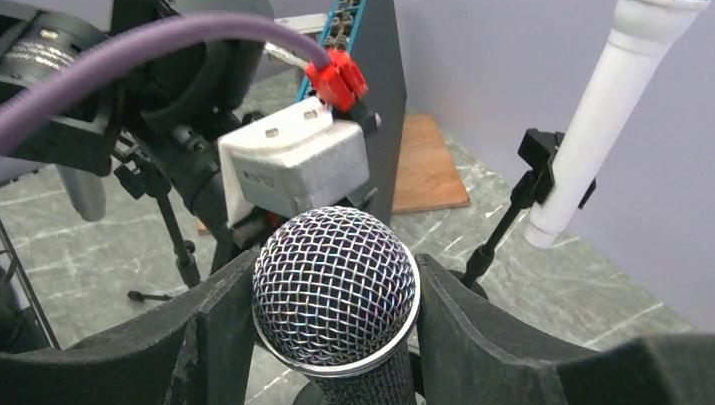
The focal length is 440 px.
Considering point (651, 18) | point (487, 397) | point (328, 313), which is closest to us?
point (487, 397)

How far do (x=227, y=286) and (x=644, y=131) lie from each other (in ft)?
2.089

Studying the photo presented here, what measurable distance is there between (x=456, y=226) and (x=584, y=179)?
0.381m

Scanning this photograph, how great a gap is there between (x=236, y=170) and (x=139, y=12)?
87 millimetres

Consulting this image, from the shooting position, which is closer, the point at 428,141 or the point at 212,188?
the point at 212,188

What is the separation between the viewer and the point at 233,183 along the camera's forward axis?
0.189m

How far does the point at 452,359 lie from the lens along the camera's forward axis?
89 millimetres

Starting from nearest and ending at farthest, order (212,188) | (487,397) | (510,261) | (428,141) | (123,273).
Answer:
(487,397)
(212,188)
(123,273)
(510,261)
(428,141)

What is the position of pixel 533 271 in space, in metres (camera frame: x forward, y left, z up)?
(0.672, -0.272, -0.107)

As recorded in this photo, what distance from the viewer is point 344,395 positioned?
0.434ft

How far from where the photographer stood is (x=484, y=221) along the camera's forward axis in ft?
2.374

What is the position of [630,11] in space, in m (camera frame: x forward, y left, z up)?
(0.267, -0.167, 0.117)

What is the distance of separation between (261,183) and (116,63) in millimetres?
70

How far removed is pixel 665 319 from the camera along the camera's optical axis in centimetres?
64.2

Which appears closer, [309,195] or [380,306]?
[380,306]

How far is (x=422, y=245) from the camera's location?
0.681 m

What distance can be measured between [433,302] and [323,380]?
4.2 cm

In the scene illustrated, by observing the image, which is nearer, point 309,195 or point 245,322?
point 245,322

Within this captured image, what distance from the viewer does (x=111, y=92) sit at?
0.730ft

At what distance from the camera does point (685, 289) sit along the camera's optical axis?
2.060 ft

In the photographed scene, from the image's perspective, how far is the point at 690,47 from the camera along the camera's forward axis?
49.9cm

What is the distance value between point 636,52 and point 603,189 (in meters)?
0.435

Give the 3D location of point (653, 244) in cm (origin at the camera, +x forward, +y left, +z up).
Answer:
(63.6, -43.5, -6.2)
